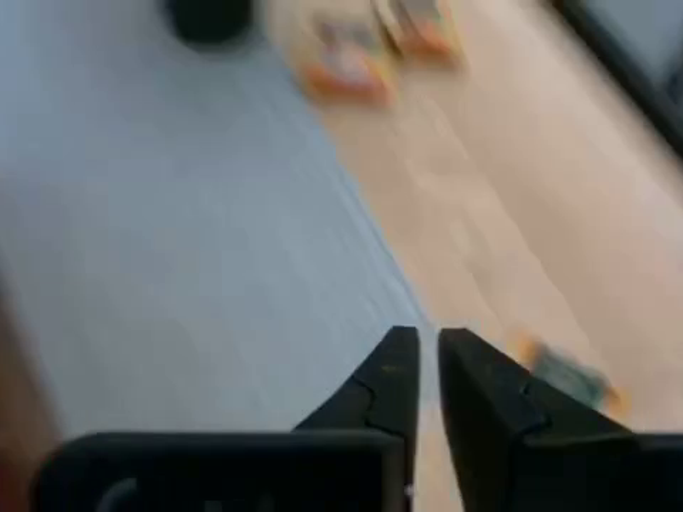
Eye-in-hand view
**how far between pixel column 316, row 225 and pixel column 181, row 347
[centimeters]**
10.0 cm

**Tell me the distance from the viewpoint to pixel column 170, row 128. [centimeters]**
29.9 cm

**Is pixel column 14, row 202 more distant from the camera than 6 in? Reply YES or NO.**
YES

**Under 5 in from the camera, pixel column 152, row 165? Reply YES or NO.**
NO

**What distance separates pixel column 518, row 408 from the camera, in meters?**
0.063 m

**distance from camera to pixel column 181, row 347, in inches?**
9.4 in

